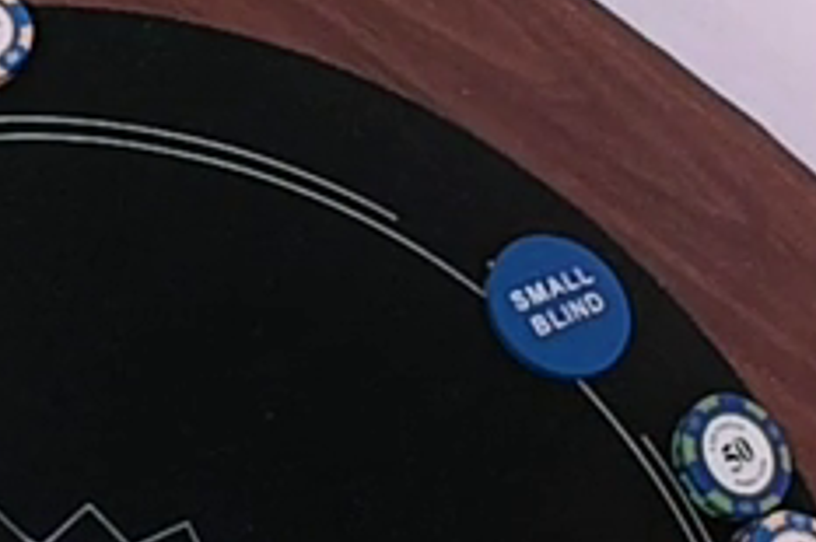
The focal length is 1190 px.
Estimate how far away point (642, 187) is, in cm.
40.3
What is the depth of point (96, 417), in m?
0.302
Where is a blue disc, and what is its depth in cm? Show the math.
Location: (555, 295)
Opposite edges: (492, 274), (627, 341)
Span in pixels = sqrt((627 - 492)**2 + (341 - 274)**2) = 151 px
Physical span ~ 4.7 cm
Distance = focal length * physical span / span in pixels = 1190 * 4.7 / 151 = 37.0 cm
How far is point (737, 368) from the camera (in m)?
0.387
